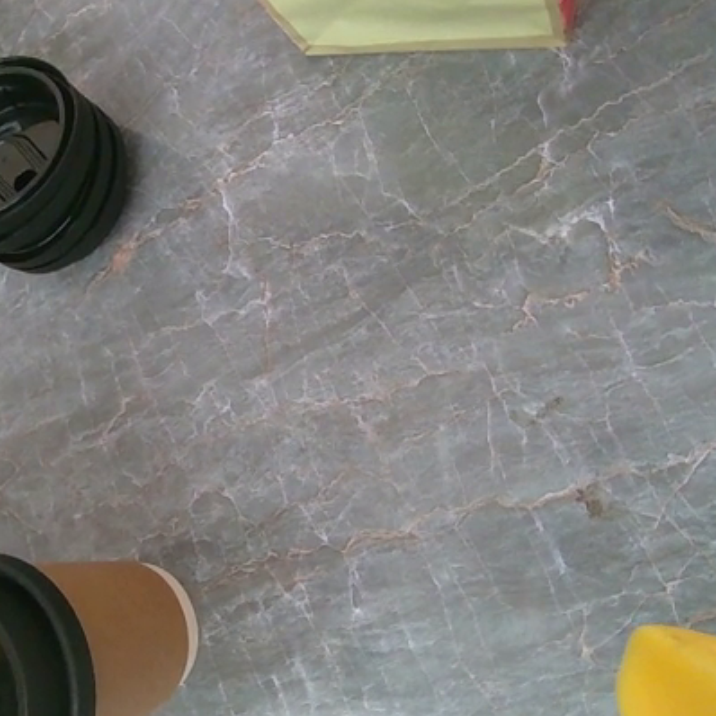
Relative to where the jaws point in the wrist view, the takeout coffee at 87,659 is 11 cm down.
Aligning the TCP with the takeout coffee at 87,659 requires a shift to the left.
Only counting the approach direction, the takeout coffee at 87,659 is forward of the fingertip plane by 10 cm.
